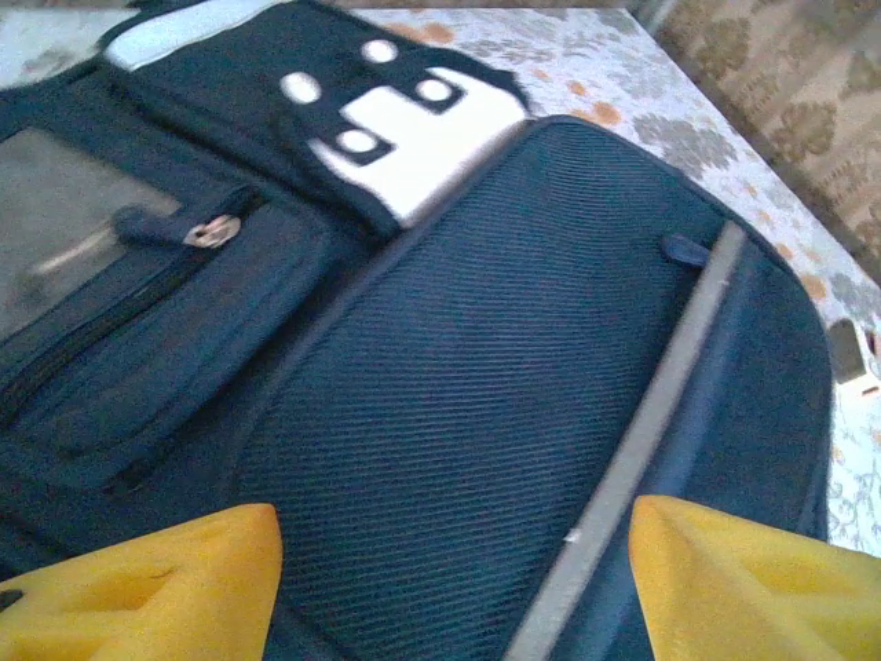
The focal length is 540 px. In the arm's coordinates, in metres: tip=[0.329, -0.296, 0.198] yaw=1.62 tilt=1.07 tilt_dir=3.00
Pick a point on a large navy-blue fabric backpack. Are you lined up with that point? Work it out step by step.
Large navy-blue fabric backpack: at (317, 281)
Spot straight below the gripper: (381, 579)
Gap right in the image ≈ -0.029 m
Gap up in the image ≈ 0.092 m
Image right, in the arm's axes = (cos(yaw), sin(yaw)) = (cos(1.62), sin(1.62)) = (-0.049, 0.999)
Image up, in the arm's axes = (-sin(yaw), cos(yaw)) = (-0.999, -0.049)
Move = gap right × image right + gap up × image up = -0.029 × (-0.049, 0.999) + 0.092 × (-0.999, -0.049) = (-0.090, -0.033) m
Goal = tip + move = (0.329, -0.296) + (-0.090, -0.033) = (0.239, -0.329) m
Distance to move = √((-0.090)² + (-0.033)²) = 0.096 m
Lined up (within 0.02 m)? 0.096 ≥ 0.02, so no
